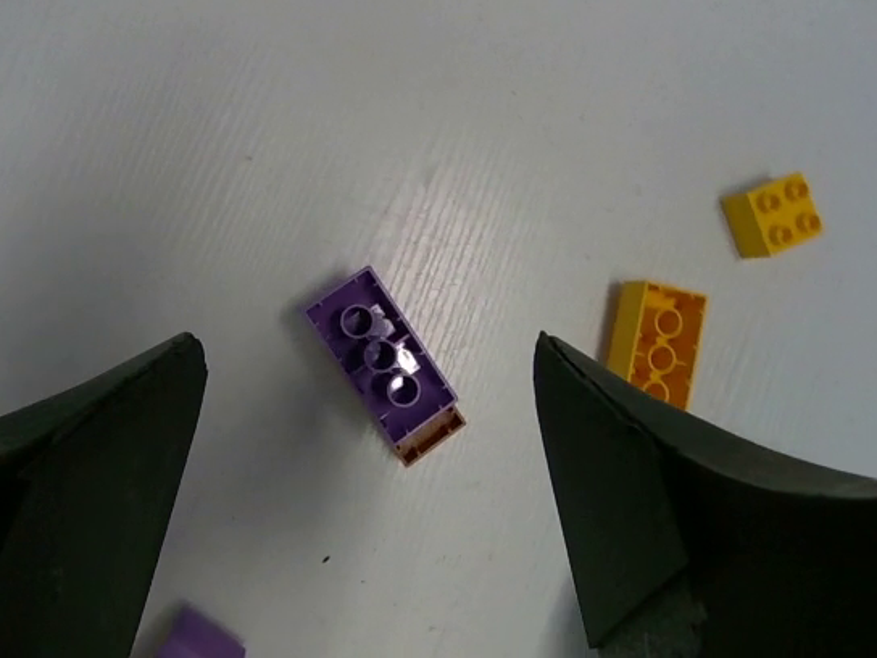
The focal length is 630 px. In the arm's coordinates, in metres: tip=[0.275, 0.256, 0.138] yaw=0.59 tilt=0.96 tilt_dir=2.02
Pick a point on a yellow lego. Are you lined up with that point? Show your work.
Yellow lego: pixel (771, 212)
Spot straight below the gripper: (325, 337)
Gap right in the image ≈ 0.203 m
Gap up in the image ≈ 0.058 m
Image right, in the arm's axes = (cos(yaw), sin(yaw)) = (cos(0.59), sin(0.59)) = (0.831, 0.556)
Image up, in the arm's axes = (-sin(yaw), cos(yaw)) = (-0.556, 0.831)
Move = gap right * image right + gap up * image up = 0.203 * (0.831, 0.556) + 0.058 * (-0.556, 0.831) = (0.136, 0.161) m
New position = tip + move = (0.275, 0.256) + (0.136, 0.161) = (0.411, 0.417) m
Length of the move = sqrt(0.136^2 + 0.161^2) = 0.211 m
Lined up (within 0.02 m)? 0.211 >= 0.02, so no
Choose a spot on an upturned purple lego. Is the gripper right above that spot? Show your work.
Upturned purple lego: pixel (381, 360)
Spot straight below the gripper: (325, 337)
Gap right in the image ≈ 0.023 m
Gap up in the image ≈ -0.009 m
Image right, in the arm's axes = (cos(yaw), sin(yaw)) = (cos(0.59), sin(0.59)) = (0.831, 0.556)
Image up, in the arm's axes = (-sin(yaw), cos(yaw)) = (-0.556, 0.831)
Move = gap right * image right + gap up * image up = 0.023 * (0.831, 0.556) + (-0.009) * (-0.556, 0.831) = (0.024, 0.005) m
New position = tip + move = (0.275, 0.256) + (0.024, 0.005) = (0.299, 0.261) m
Length of the move = sqrt(0.024^2 + 0.005^2) = 0.025 m
Lined up (within 0.02 m)? 0.025 >= 0.02, so no
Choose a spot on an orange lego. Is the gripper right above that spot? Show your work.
Orange lego: pixel (658, 342)
Spot straight below the gripper: (325, 337)
Gap right in the image ≈ 0.147 m
Gap up in the image ≈ -0.002 m
Image right, in the arm's axes = (cos(yaw), sin(yaw)) = (cos(0.59), sin(0.59)) = (0.831, 0.556)
Image up, in the arm's axes = (-sin(yaw), cos(yaw)) = (-0.556, 0.831)
Move = gap right * image right + gap up * image up = 0.147 * (0.831, 0.556) + (-0.002) * (-0.556, 0.831) = (0.123, 0.080) m
New position = tip + move = (0.275, 0.256) + (0.123, 0.080) = (0.398, 0.336) m
Length of the move = sqrt(0.123^2 + 0.080^2) = 0.147 m
Lined up (within 0.02 m)? 0.147 >= 0.02, so no
